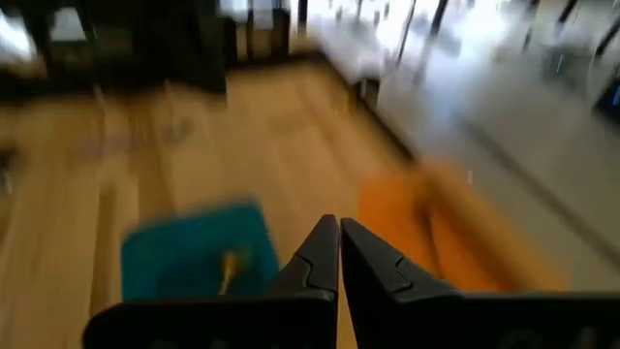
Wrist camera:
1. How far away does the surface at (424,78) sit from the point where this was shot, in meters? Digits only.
2.481
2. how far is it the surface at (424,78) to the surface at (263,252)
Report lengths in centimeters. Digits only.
251.1
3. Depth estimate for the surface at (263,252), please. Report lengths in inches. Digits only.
11.9
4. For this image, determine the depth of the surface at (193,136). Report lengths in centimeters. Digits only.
48.3
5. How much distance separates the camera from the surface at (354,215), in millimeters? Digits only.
403
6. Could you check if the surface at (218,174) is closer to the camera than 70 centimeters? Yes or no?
Yes.
